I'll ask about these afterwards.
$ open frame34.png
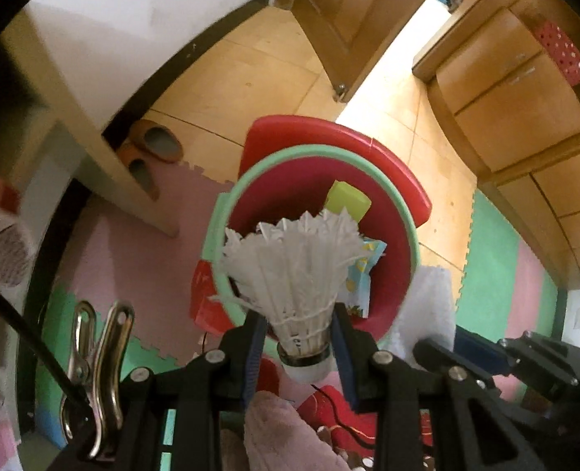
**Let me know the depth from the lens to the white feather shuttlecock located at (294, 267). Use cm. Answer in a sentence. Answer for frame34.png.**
The white feather shuttlecock located at (294, 267) is at a depth of 8.7cm.

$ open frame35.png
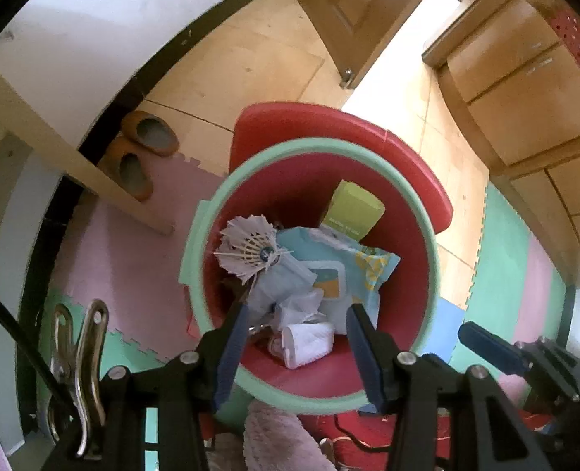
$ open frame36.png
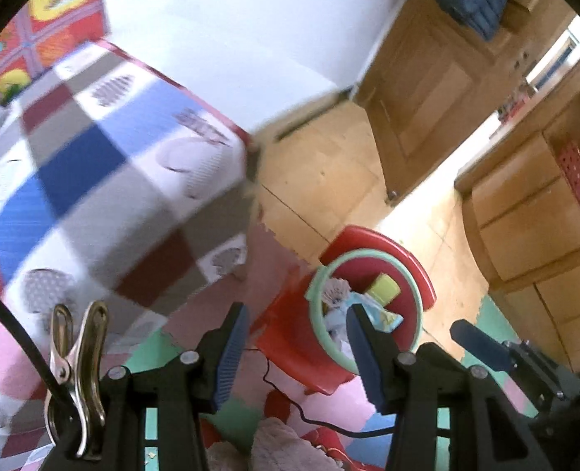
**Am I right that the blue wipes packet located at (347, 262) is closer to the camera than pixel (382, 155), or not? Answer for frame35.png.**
No.

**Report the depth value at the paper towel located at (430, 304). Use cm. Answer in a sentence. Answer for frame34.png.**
Looking through the camera, the paper towel located at (430, 304) is about 12.4cm away.

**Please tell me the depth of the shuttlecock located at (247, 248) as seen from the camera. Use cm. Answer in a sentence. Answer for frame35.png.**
The z-distance from the camera to the shuttlecock located at (247, 248) is 24.8cm.

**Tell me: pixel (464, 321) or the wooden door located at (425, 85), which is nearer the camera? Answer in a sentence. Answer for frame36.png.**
For pixel (464, 321) versus the wooden door located at (425, 85), closer to the camera is pixel (464, 321).

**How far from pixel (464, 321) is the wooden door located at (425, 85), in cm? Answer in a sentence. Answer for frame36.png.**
A straight line from the wooden door located at (425, 85) to pixel (464, 321) would be 116.2cm long.

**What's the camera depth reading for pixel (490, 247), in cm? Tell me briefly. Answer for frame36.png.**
Pixel (490, 247) has a depth from the camera of 106.7cm.

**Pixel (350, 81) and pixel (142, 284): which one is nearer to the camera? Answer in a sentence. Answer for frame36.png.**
Checking pixel (350, 81) against pixel (142, 284), the one with less depth is pixel (142, 284).

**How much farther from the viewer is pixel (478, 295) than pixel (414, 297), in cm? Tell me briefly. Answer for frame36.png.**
The extra depth of pixel (478, 295) over pixel (414, 297) is 62.9cm.

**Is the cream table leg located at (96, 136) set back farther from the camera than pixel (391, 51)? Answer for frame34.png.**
No.

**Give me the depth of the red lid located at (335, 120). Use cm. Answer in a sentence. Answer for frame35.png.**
Along the camera's viewing axis, the red lid located at (335, 120) is 22.8cm out.

